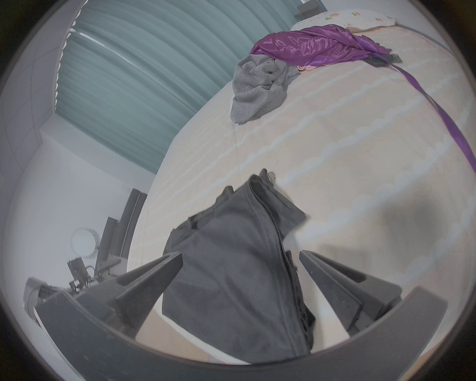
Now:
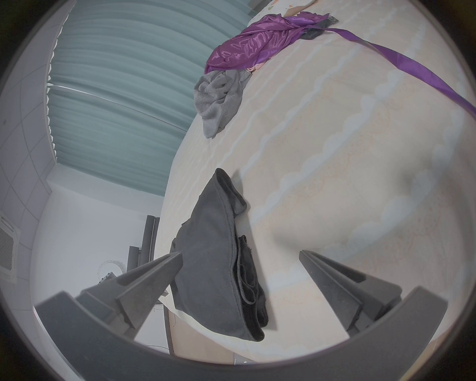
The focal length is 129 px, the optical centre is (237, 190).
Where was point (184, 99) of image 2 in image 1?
[202, 79]
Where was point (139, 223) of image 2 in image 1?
[122, 195]
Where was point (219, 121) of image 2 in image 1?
[258, 108]
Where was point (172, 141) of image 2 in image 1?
[177, 118]
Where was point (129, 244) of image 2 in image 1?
[108, 215]
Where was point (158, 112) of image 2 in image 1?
[171, 84]
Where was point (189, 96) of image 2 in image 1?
[207, 74]
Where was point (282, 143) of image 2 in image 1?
[353, 159]
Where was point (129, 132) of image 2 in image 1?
[135, 97]
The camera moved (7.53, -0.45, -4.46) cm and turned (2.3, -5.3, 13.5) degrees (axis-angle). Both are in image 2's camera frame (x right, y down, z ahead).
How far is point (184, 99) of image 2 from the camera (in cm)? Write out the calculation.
Same point in image 1: (202, 79)
Lens distortion: too large to triangulate
Estimated depth ≈ 121.8 cm
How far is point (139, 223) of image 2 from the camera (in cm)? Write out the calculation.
Same point in image 1: (122, 195)
Lens distortion: too large to triangulate
Estimated depth ≈ 219.1 cm
